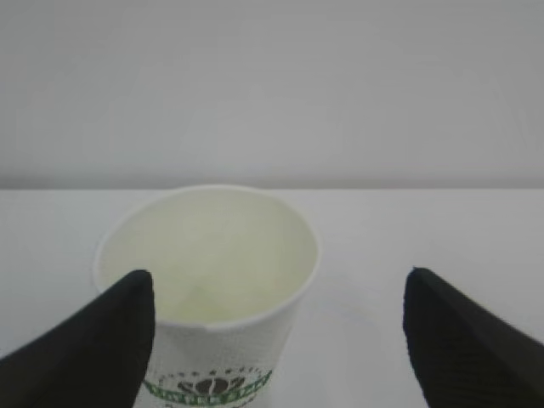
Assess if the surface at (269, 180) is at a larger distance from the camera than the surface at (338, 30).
Yes.
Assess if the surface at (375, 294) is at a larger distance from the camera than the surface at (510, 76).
No.
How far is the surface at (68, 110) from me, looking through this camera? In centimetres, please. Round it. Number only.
42
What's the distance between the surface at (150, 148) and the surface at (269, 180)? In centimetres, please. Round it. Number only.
14
